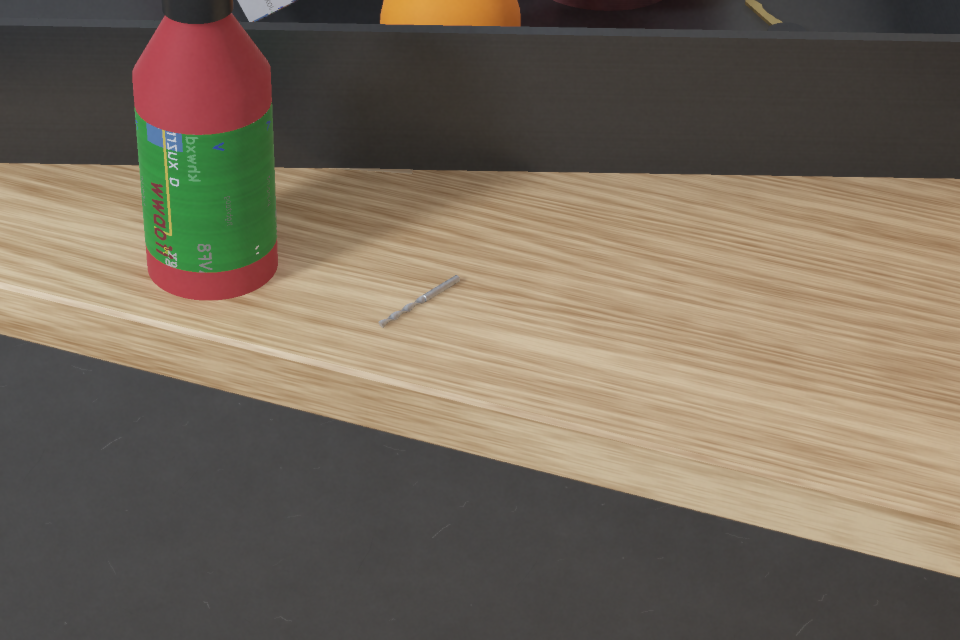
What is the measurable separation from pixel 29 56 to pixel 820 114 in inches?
14.88

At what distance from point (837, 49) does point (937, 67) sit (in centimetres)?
4.9

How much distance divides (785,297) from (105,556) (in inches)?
37.96

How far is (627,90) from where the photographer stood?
41.15 inches

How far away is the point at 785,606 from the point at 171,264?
36.85 inches

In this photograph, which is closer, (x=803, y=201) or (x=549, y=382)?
(x=549, y=382)

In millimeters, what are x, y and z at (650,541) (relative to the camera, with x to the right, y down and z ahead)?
(144, 187, 1844)

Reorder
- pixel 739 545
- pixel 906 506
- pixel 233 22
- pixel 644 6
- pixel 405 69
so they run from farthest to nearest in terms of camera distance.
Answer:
pixel 739 545 > pixel 644 6 > pixel 405 69 > pixel 233 22 > pixel 906 506

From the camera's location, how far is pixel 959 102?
104.9 cm

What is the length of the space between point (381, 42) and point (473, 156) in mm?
76

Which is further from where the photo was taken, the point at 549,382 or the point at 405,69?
the point at 405,69

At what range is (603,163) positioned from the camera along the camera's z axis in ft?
3.50

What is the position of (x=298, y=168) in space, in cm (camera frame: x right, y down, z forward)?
(-8.9, -7.4, 106.9)

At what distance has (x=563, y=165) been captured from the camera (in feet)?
3.51

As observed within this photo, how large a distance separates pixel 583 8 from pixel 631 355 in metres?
0.32

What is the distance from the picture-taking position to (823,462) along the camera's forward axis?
2.912 feet

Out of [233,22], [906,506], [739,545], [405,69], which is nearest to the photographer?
[906,506]

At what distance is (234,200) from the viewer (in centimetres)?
94.8

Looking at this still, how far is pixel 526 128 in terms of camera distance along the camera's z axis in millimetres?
1057

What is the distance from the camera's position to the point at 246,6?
3.688 feet

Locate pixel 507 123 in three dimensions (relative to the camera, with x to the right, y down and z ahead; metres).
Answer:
(0.013, -0.095, 1.055)

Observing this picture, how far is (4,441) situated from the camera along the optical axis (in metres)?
1.94
